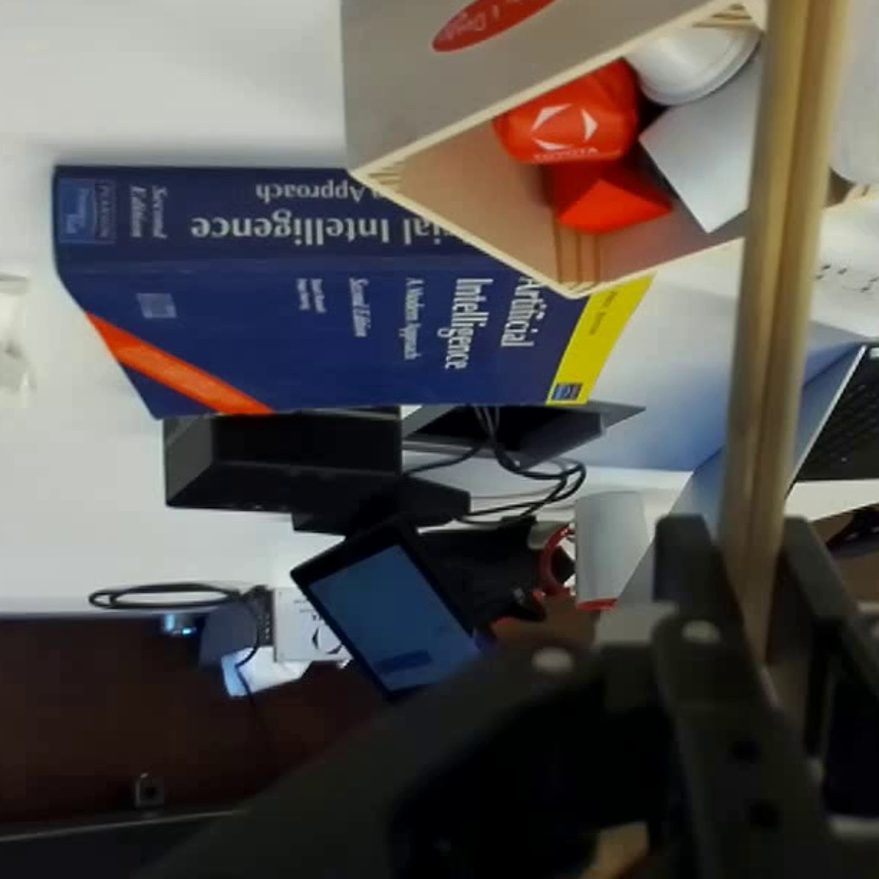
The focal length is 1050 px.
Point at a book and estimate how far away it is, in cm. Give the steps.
Location: (279, 298)
Edges: (69, 292), (644, 292)
Span in pixels = 644 - 69 = 575 px
Real span ≈ 23.8 cm
Distance from the camera = focal length * real span / span in pixels = 1050 * 23.8 / 575 = 43.5 cm
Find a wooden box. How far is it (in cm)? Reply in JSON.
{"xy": [477, 25], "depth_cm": 29.5}
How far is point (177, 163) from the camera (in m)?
0.405
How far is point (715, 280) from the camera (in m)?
0.564
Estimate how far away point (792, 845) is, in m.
0.084
